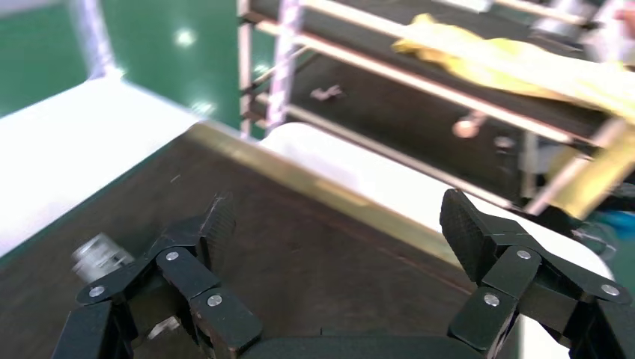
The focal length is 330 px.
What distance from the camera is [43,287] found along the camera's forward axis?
296 millimetres

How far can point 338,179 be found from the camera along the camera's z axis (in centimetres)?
50.1

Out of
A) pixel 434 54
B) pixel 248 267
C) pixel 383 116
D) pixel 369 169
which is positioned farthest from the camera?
pixel 383 116

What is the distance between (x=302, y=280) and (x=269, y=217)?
3.64 inches

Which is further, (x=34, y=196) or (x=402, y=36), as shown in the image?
(x=402, y=36)

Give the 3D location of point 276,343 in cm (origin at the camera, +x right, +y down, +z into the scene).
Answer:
(-0.9, 3.4, 7.0)

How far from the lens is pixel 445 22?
3.446 feet

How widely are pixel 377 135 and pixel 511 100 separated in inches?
16.30

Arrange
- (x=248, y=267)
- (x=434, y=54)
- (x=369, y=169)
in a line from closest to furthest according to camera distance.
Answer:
(x=248, y=267) < (x=369, y=169) < (x=434, y=54)

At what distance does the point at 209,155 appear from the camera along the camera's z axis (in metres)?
0.455

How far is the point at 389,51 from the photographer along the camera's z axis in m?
0.852

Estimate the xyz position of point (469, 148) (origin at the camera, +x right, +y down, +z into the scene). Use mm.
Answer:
(517, -120, 1114)

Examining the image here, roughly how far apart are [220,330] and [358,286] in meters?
0.298

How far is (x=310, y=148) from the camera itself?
535mm

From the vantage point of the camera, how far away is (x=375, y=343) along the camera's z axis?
2.75 inches

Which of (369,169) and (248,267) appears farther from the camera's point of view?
(369,169)

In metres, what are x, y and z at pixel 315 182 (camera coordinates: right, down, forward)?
(-0.004, -0.002, 0.443)

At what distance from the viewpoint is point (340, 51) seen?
2.922 feet

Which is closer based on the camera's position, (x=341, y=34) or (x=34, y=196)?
(x=34, y=196)

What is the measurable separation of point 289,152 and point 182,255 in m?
0.419

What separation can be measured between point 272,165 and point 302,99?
2.566ft

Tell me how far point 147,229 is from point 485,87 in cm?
78.4

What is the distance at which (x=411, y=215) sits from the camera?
1.568ft
